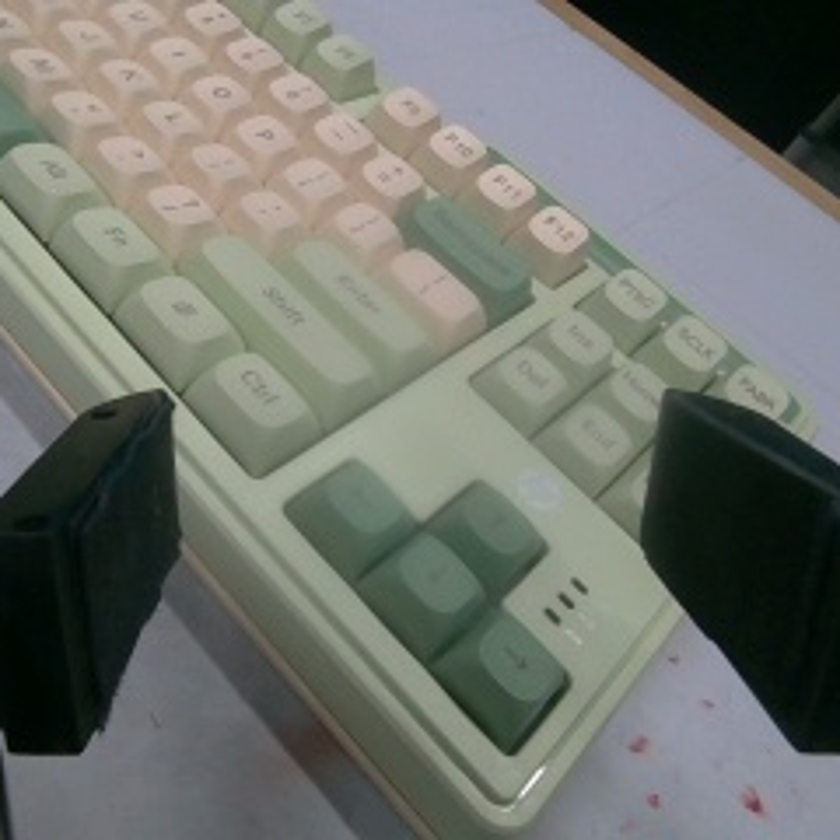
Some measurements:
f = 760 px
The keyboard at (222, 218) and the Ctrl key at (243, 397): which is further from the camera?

Between the keyboard at (222, 218) and the Ctrl key at (243, 397), the one lying at greater depth is the keyboard.

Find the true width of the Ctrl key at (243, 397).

The estimated width of the Ctrl key at (243, 397) is 2.1 cm.

